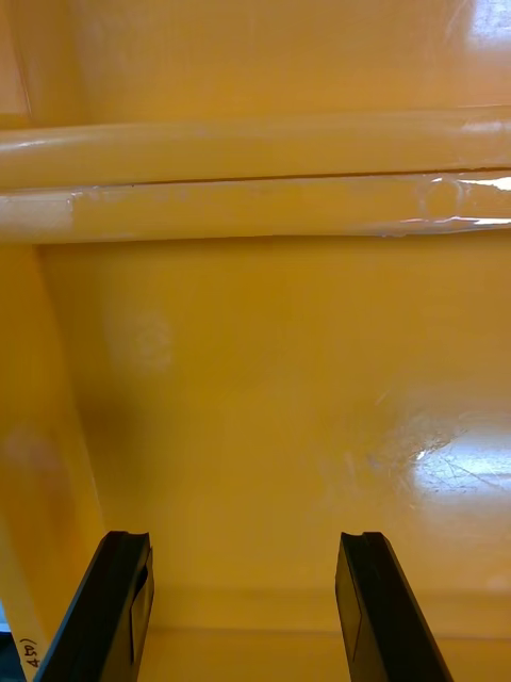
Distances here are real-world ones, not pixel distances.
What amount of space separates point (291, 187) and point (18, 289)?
0.13m

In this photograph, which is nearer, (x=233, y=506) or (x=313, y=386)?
(x=313, y=386)

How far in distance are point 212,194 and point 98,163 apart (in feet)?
0.10

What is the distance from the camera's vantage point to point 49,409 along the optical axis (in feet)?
0.66

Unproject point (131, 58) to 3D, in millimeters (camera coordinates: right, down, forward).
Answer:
(-44, -108, 159)

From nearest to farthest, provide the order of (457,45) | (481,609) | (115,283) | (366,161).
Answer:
(366,161), (457,45), (115,283), (481,609)

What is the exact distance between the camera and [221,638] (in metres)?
0.28

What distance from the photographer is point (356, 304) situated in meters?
0.19

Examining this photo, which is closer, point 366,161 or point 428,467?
point 366,161

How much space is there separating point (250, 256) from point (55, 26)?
0.372 feet

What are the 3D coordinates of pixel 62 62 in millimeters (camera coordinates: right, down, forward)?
(-71, -108, 161)

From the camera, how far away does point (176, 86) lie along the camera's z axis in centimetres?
16.2

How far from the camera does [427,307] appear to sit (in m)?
0.19

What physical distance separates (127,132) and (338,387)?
0.15 meters

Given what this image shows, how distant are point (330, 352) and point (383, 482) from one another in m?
0.09

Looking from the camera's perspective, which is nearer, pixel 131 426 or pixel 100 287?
pixel 100 287

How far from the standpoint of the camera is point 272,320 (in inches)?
7.76

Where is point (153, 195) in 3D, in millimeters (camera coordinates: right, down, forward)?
(-26, -40, 116)

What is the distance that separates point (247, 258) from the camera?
187 mm

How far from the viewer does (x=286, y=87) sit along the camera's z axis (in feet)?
0.53

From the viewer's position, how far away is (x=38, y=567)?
189 millimetres

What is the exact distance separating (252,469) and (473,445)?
0.12m

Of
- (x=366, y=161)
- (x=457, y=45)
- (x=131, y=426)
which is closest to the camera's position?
(x=366, y=161)
